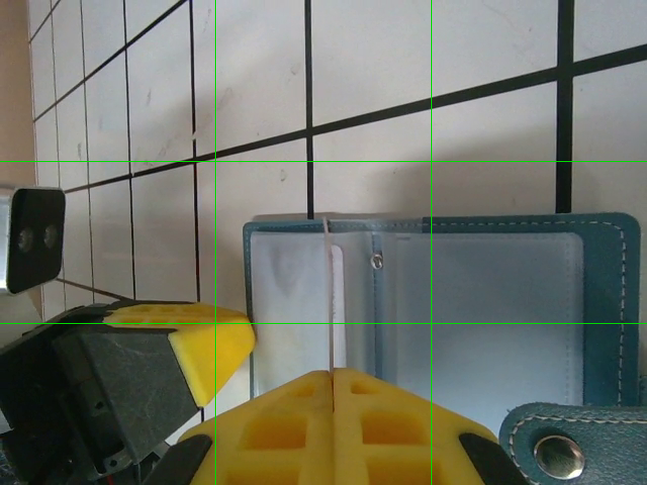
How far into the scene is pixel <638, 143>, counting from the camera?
It's about 0.099 m away.

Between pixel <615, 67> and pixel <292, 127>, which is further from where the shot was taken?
My answer is pixel <292, 127>.

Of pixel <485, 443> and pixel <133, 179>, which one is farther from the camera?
Farther: pixel <133, 179>

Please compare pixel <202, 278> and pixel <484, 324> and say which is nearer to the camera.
That's pixel <484, 324>.

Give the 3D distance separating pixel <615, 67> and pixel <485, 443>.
My estimate is 0.100 m.

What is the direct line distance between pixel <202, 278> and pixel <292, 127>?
Somewhere around 0.114 m.

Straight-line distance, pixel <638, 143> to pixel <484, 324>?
It comes to 0.062 m.

